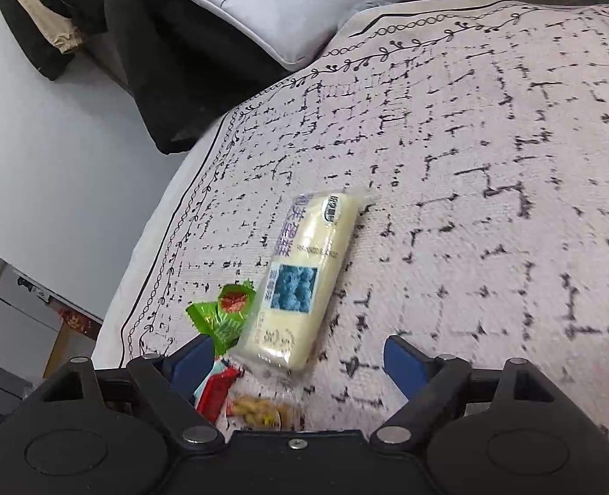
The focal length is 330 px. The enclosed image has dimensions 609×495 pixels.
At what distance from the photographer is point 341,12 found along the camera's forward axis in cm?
37.6

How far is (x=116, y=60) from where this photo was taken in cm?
110.8

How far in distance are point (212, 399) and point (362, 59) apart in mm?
355

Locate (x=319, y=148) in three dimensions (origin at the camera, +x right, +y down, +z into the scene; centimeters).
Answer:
(1.3, -9.0, 29.3)

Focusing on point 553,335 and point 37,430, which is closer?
point 37,430

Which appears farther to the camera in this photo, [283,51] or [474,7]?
[283,51]

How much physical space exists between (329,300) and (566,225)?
0.14 metres

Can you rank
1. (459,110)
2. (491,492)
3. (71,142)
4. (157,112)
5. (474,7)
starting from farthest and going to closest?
(71,142) → (157,112) → (474,7) → (459,110) → (491,492)

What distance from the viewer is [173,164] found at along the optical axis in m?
1.48

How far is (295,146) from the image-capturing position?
320mm

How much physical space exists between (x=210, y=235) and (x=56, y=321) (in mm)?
2456

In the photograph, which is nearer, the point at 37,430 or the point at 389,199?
the point at 37,430

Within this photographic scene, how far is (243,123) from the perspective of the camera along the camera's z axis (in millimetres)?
431

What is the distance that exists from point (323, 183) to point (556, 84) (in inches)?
7.80

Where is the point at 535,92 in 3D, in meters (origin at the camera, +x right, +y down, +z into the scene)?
(0.155, -0.105, 0.163)

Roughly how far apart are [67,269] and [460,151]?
1406mm

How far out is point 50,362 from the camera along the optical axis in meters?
1.84

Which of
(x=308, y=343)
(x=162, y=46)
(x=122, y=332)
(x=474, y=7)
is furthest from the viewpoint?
(x=162, y=46)

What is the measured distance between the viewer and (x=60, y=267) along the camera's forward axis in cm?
107.3

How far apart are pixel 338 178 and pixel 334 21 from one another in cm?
28.8

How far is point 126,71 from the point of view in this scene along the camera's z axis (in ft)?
1.56

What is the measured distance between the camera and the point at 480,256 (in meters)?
0.15

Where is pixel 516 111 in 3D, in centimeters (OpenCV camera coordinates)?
(13.8, -9.0, 16.9)
